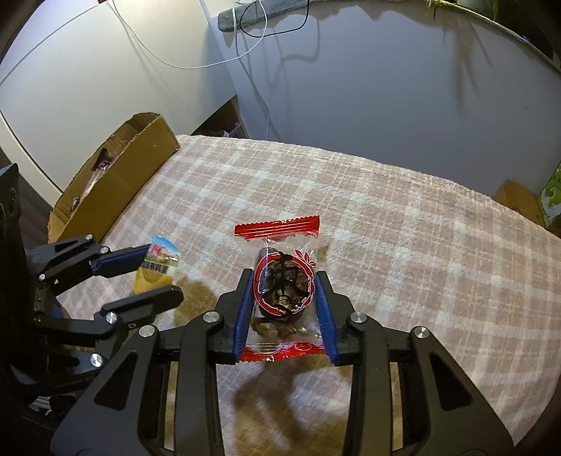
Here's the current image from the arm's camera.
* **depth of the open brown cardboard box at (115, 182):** 218 mm
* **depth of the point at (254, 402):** 104 mm
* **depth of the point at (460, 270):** 117 mm
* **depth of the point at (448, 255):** 126 mm
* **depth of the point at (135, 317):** 92 mm
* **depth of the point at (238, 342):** 71 mm
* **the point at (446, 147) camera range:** 460 mm
